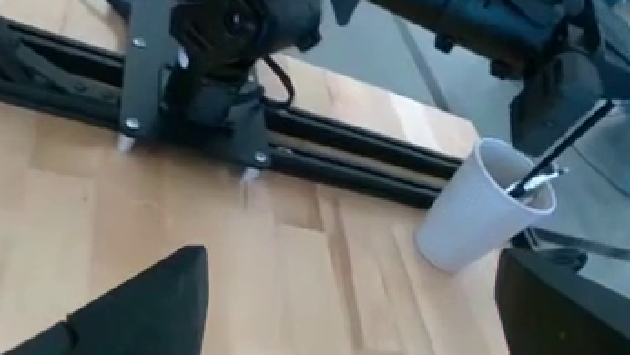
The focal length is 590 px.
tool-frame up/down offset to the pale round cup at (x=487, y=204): 13.9 centimeters down
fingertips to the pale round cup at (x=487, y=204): 40.2 centimeters
